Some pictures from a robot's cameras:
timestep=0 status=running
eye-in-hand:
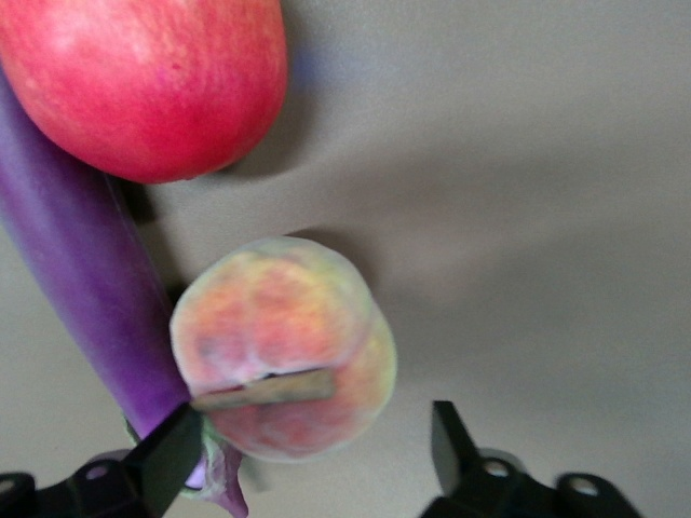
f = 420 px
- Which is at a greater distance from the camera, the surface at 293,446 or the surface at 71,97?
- The surface at 293,446.
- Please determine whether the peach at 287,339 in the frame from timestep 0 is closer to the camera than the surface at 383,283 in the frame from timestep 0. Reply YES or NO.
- YES.
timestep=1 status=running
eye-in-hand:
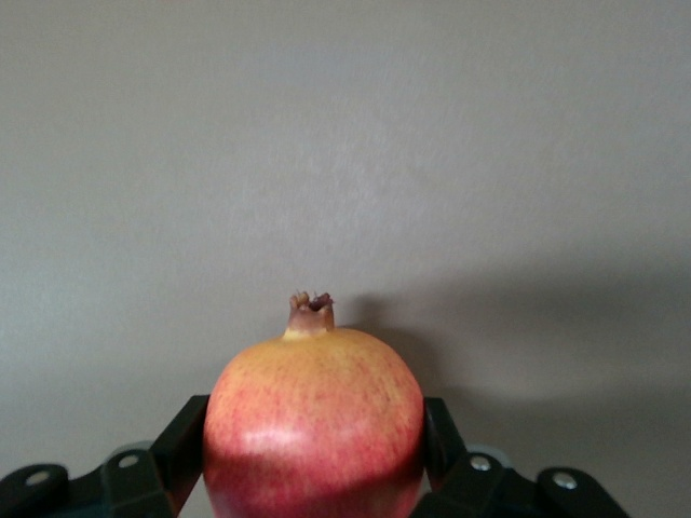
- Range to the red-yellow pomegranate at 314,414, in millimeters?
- Roughly 111mm.
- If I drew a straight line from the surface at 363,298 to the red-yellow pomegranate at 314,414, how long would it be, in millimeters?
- Roughly 71mm.
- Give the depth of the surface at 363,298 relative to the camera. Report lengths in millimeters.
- Roughly 175mm.
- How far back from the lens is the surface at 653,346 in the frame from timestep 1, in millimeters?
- Roughly 149mm.
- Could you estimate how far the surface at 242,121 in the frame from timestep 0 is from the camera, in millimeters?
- Roughly 116mm.
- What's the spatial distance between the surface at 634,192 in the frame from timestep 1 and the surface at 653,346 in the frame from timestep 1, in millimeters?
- Roughly 56mm.
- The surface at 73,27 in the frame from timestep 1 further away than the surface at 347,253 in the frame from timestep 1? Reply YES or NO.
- YES.
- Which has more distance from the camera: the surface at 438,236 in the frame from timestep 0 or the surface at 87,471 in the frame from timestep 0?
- The surface at 438,236 in the frame from timestep 0.
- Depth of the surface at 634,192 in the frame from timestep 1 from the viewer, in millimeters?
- Roughly 150mm.
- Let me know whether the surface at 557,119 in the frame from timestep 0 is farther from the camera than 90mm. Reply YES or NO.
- YES.
